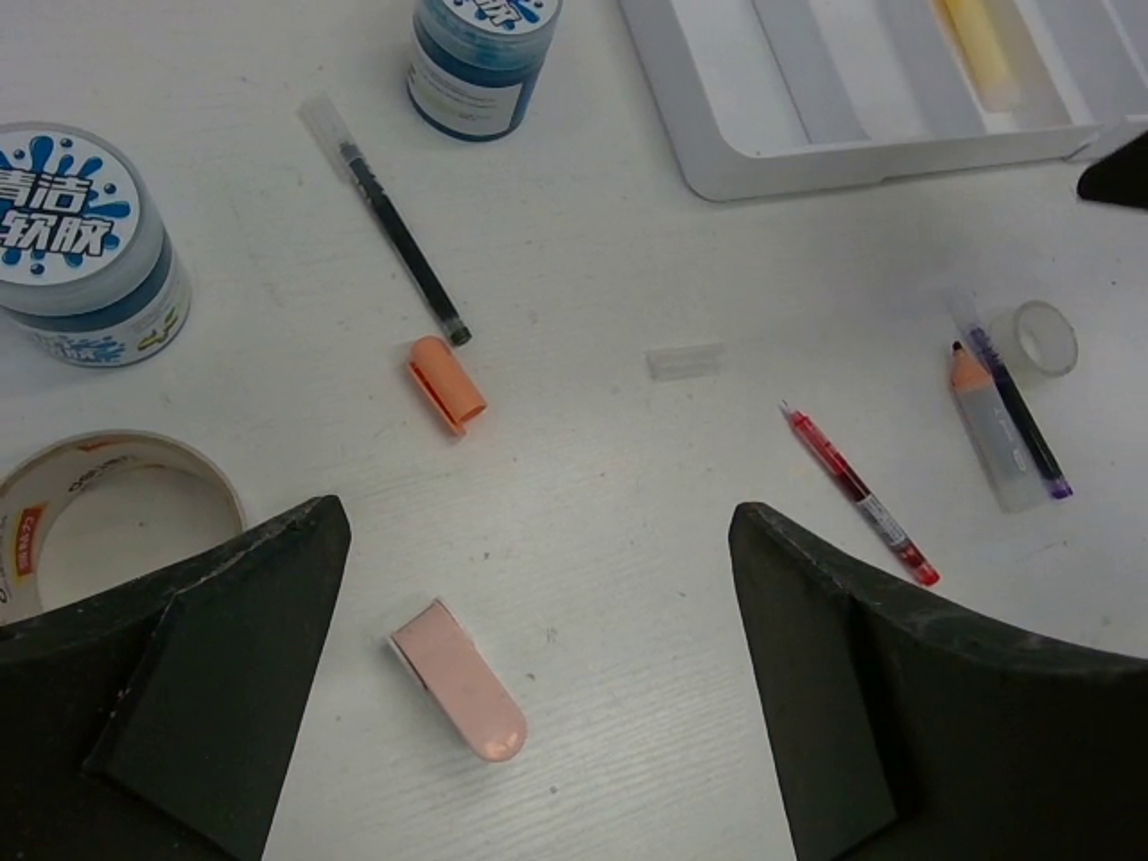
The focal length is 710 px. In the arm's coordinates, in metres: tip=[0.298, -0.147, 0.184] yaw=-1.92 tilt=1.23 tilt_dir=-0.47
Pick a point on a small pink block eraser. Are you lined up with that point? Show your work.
Small pink block eraser: at (436, 646)
Where the gripper would land if it went straight down: (431, 595)
Offset right in the image ≈ -0.001 m
Offset up in the image ≈ -0.022 m
Image right, in the arm's axes = (cos(yaw), sin(yaw)) = (cos(-1.92), sin(-1.92)) = (-0.342, -0.940)
Image up, in the arm's axes = (-sin(yaw), cos(yaw)) = (0.940, -0.342)
Move = offset right · image right + offset up · image up = -0.001 · (-0.342, -0.940) + (-0.022) · (0.940, -0.342) = (-0.020, 0.008) m
New position = tip + move = (0.298, -0.147) + (-0.020, 0.008) = (0.278, -0.139) m
Distance to move = √((-0.020)² + 0.008²) = 0.022 m
Lined up (within 0.02 m)? 0.022 ≥ 0.02, so no
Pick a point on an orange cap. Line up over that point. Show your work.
Orange cap: at (436, 368)
Where the gripper would land if it went straight down: (431, 595)
Offset right in the image ≈ -0.007 m
Offset up in the image ≈ 0.094 m
Image right, in the arm's axes = (cos(yaw), sin(yaw)) = (cos(-1.92), sin(-1.92)) = (-0.342, -0.940)
Image up, in the arm's axes = (-sin(yaw), cos(yaw)) = (0.940, -0.342)
Move = offset right · image right + offset up · image up = -0.007 · (-0.342, -0.940) + 0.094 · (0.940, -0.342) = (0.091, -0.026) m
New position = tip + move = (0.298, -0.147) + (0.091, -0.026) = (0.389, -0.173) m
Distance to move = √(0.091² + (-0.026)²) = 0.095 m
Lined up before the move (within 0.02 m)? 0.095 ≥ 0.02, so no
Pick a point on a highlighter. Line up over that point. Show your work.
Highlighter: at (1010, 467)
Where the gripper would land if it went straight down: (431, 595)
Offset right in the image ≈ 0.324 m
Offset up in the image ≈ 0.081 m
Image right, in the arm's axes = (cos(yaw), sin(yaw)) = (cos(-1.92), sin(-1.92)) = (-0.342, -0.940)
Image up, in the arm's axes = (-sin(yaw), cos(yaw)) = (0.940, -0.342)
Move = offset right · image right + offset up · image up = 0.324 · (-0.342, -0.940) + 0.081 · (0.940, -0.342) = (-0.035, -0.332) m
New position = tip + move = (0.298, -0.147) + (-0.035, -0.332) = (0.263, -0.479) m
Distance to move = √((-0.035)² + (-0.332)²) = 0.334 m
Lined up before the move (within 0.02 m)? 0.334 ≥ 0.02, so no
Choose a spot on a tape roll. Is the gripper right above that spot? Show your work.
Tape roll: at (54, 476)
Where the gripper would land if it went straight down: (431, 595)
Offset right in the image ≈ -0.139 m
Offset up in the image ≈ 0.034 m
Image right, in the arm's axes = (cos(yaw), sin(yaw)) = (cos(-1.92), sin(-1.92)) = (-0.342, -0.940)
Image up, in the arm's axes = (-sin(yaw), cos(yaw)) = (0.940, -0.342)
Move = offset right · image right + offset up · image up = -0.139 · (-0.342, -0.940) + 0.034 · (0.940, -0.342) = (0.079, 0.119) m
New position = tip + move = (0.298, -0.147) + (0.079, 0.119) = (0.377, -0.028) m
Distance to move = √(0.079² + 0.119²) = 0.143 m
Lined up (within 0.02 m)? 0.143 ≥ 0.02, so no
